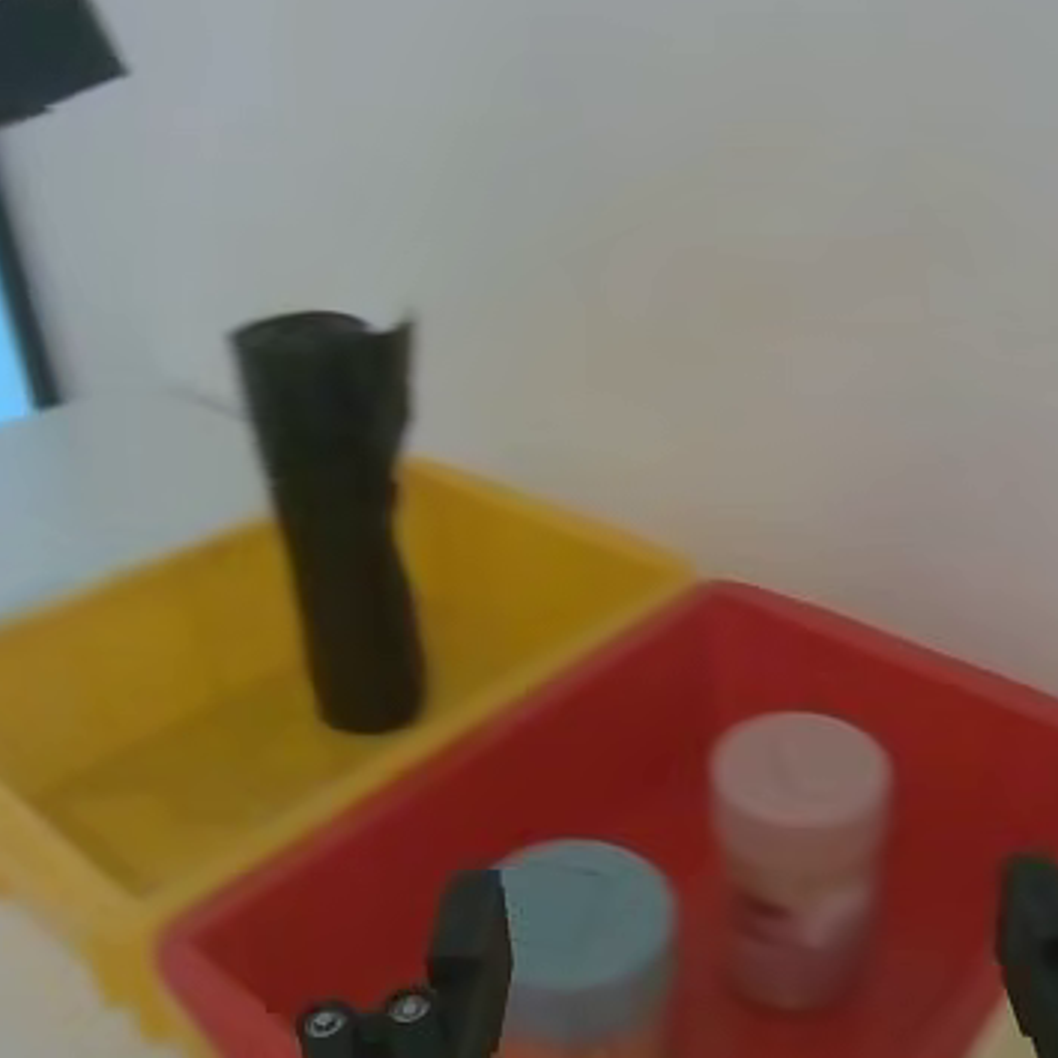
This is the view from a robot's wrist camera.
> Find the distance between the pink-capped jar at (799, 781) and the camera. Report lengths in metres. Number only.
0.315
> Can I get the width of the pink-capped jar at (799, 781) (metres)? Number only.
0.042
